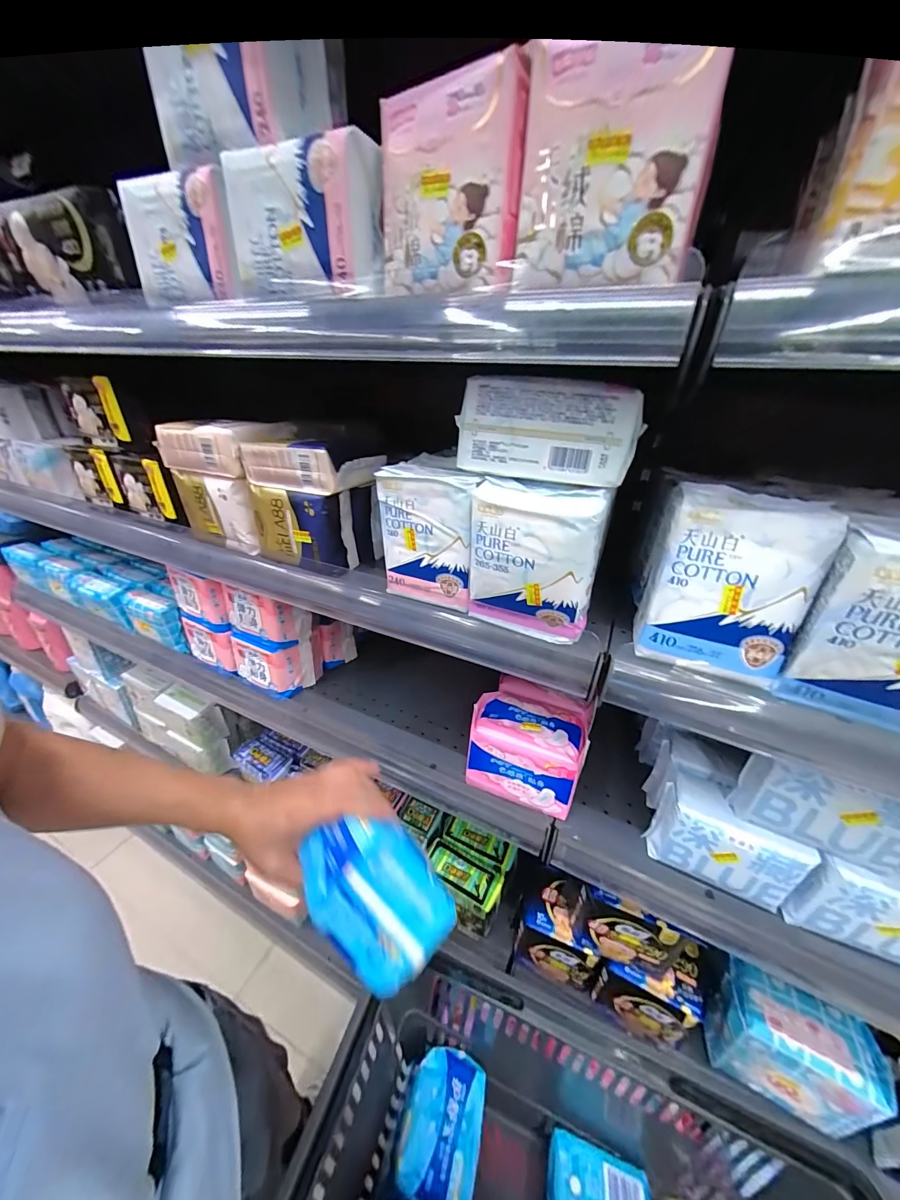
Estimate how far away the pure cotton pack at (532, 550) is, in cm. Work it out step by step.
Edge pixels: (542, 483), (543, 640)
True size ≈ 13.0 cm
Size in pixels = √((543 - 542)² + (640 - 483)²) = 157 px
Focal length ≈ 380 px
Depth = focal length · true size / size in pixels = 380 · 13.0 / 157 = 31.5 cm
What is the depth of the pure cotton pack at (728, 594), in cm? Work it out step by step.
Edge pixels: (647, 561), (816, 596)
True size ≈ 12.8 cm
Size in pixels = √((816 - 647)² + (596 - 561)²) = 173 px
Depth = focal length · true size / size in pixels = 380 · 12.8 / 173 = 28.1 cm
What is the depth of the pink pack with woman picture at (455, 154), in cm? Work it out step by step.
Edge pixels: (463, 65), (469, 290)
True size ≈ 15.1 cm
Size in pixels = √((469 - 463)² + (290 - 65)²) = 225 px
Depth = focal length · true size / size in pixels = 380 · 15.1 / 225 = 25.5 cm
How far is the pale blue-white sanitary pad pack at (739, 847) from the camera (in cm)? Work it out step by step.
Edge pixels: (656, 807), (807, 877)
True size ≈ 16.4 cm
Size in pixels = √((807 - 656)² + (877 - 807)²) = 166 px
Depth = focal length · true size / size in pixels = 380 · 16.4 / 166 = 37.5 cm
